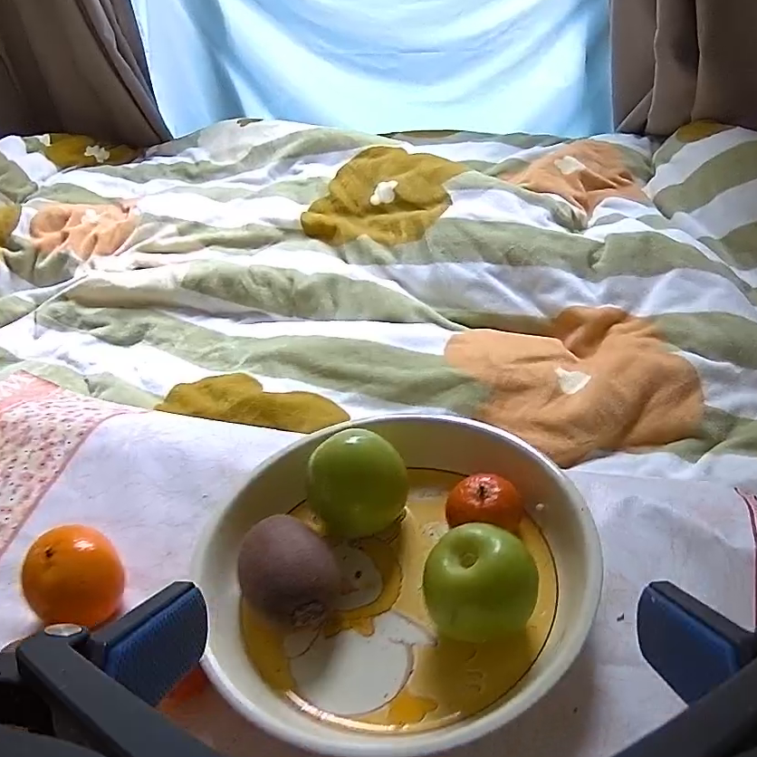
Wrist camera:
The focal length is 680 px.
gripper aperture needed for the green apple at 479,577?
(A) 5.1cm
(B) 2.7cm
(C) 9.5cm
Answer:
(A) 5.1cm
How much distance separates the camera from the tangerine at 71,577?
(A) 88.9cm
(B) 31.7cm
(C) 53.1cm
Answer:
(B) 31.7cm
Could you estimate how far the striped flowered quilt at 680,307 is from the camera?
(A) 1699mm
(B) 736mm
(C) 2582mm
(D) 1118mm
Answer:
(B) 736mm
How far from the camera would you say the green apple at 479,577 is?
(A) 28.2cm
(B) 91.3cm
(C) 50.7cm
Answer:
(A) 28.2cm
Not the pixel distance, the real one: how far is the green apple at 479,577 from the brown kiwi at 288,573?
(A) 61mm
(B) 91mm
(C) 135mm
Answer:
(B) 91mm
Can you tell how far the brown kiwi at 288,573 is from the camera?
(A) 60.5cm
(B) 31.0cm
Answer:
(B) 31.0cm
